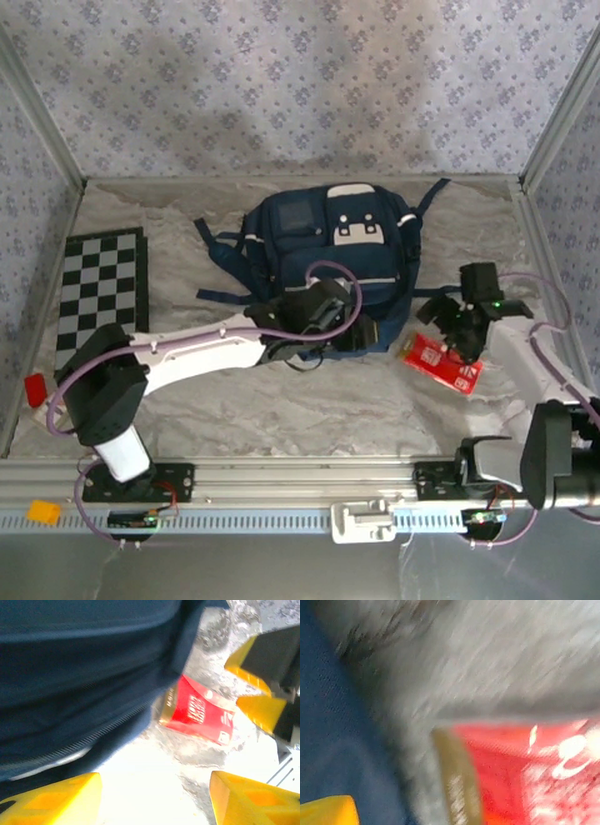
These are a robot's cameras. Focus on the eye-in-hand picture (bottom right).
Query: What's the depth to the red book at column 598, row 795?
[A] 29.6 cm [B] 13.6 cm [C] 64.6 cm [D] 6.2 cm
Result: [B] 13.6 cm
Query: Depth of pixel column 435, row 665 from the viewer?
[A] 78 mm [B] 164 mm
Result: [B] 164 mm
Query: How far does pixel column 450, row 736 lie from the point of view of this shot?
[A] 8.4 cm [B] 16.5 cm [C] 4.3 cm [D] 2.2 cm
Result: [B] 16.5 cm
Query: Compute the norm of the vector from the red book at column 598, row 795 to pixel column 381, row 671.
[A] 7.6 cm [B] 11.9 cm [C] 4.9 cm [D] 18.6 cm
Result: [B] 11.9 cm
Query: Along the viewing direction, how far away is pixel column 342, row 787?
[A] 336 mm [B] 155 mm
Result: [B] 155 mm
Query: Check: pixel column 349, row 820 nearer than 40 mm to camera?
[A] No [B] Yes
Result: [A] No
